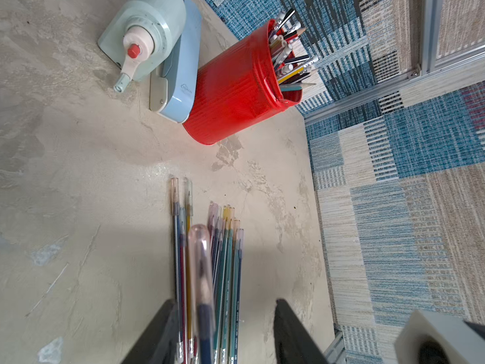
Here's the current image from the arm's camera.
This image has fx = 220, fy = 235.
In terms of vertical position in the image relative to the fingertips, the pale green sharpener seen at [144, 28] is further up.
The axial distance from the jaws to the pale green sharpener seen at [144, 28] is 19.0 cm.
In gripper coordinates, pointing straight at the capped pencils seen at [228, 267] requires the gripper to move down.
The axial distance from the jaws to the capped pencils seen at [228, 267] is 19.0 cm.
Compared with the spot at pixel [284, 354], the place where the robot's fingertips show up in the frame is higher.
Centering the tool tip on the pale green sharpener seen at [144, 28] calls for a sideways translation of 8.0 cm to the left.
